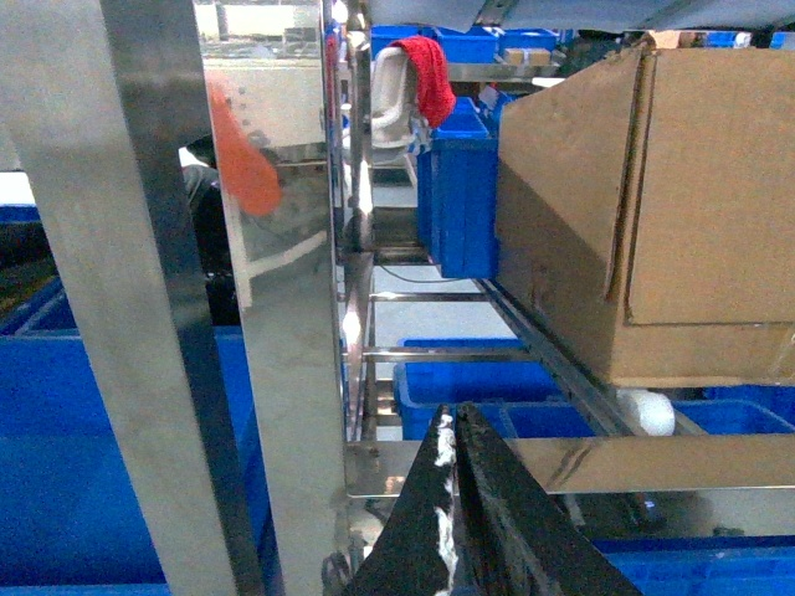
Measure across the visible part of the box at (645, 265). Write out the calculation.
Actual size ~ 19.5 cm
Opposite edges: (645, 50), (645, 385)
Size in the image = 385 - 50 = 335 px
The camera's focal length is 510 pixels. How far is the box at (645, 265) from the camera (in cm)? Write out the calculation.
Distance from the camera = focal length * actual size / size in the image = 510 * 19.5 / 335 = 29.7 cm
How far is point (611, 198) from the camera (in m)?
0.299
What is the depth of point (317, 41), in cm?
15.2
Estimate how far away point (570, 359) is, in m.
0.397
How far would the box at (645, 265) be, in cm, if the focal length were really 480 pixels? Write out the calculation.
Distance from the camera = focal length * actual size / size in the image = 480 * 19.5 / 335 = 27.9 cm
